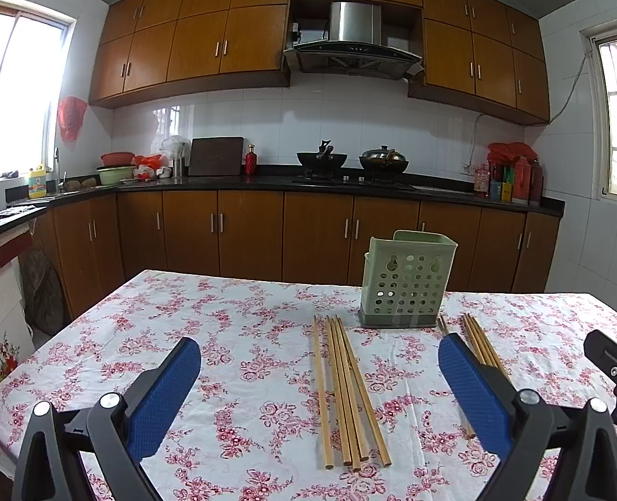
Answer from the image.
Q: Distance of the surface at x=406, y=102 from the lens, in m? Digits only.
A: 1.84
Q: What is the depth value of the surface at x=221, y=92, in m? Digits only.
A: 1.89
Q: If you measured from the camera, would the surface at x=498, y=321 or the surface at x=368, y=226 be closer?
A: surface at x=498, y=321
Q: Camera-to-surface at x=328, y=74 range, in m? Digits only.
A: 1.82
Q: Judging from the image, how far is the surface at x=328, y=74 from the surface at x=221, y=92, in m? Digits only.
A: 0.82
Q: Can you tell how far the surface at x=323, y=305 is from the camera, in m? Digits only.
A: 0.49
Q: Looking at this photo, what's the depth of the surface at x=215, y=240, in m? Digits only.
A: 1.60
